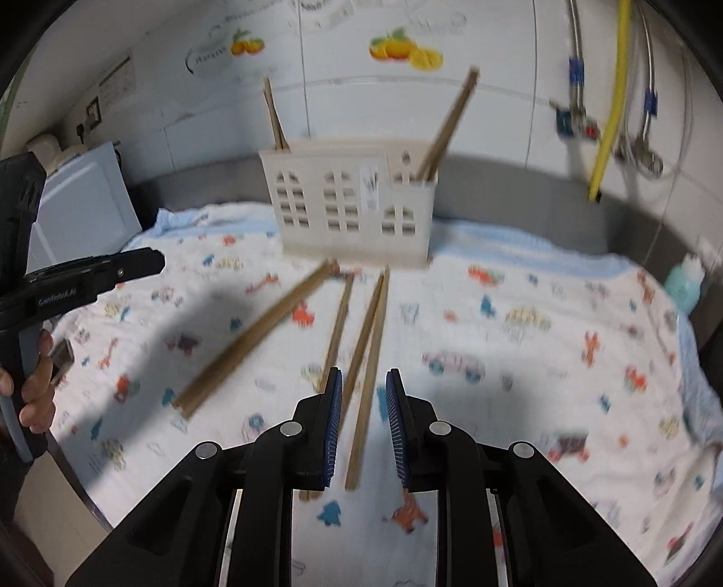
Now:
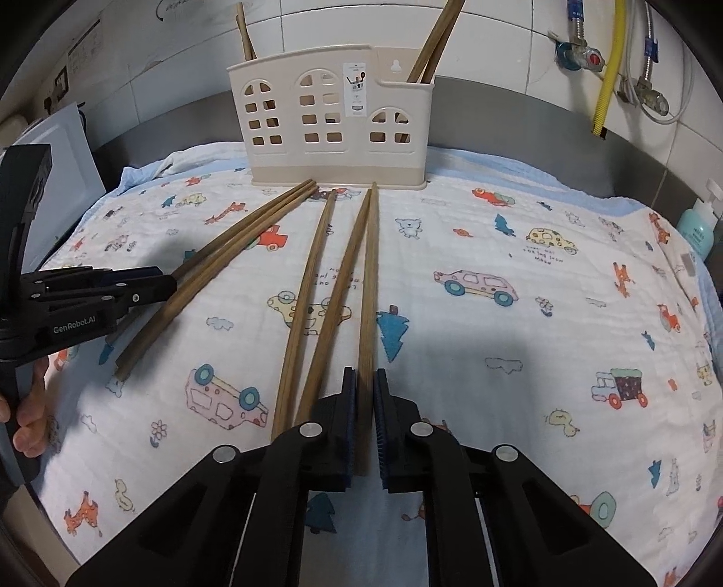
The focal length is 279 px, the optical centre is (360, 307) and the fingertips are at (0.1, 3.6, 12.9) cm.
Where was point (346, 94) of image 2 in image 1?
[362, 192]
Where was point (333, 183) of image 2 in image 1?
[351, 260]
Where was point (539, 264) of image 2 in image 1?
[511, 343]
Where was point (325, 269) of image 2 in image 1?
[343, 348]
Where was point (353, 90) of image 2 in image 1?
[367, 189]
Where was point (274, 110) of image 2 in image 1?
[302, 198]
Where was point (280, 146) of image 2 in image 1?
[307, 228]
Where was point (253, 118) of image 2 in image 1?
[283, 201]
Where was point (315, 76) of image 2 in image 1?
[336, 173]
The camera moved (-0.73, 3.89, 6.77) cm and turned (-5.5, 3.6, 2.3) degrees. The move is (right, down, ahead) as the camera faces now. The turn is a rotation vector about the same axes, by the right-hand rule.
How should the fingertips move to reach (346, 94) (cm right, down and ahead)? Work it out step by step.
Same point in image 1: (362, 192)
Lens distortion: too large to triangulate
Depth ≈ 18.4 cm
Right of the camera ≈ -1.2 cm
Down from the camera ≈ -17.9 cm
From the fingertips = (right, down, depth) - fingertips = (-1.2, -17.9, 18.4) - (0.1, 3.6, 12.9) = (-1.3, -21.5, 5.5) cm
Between the fingers? no
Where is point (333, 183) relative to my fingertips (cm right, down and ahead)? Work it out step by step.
Same point in image 1: (351, 260)
Lens distortion: too large to triangulate
Depth ≈ 25.6 cm
Right of the camera ≈ -2.7 cm
Down from the camera ≈ -12.3 cm
From the fingertips = (right, down, depth) - fingertips = (-2.7, -12.3, 25.6) - (0.1, 3.6, 12.9) = (-2.8, -15.9, 12.7) cm
Between the fingers? no
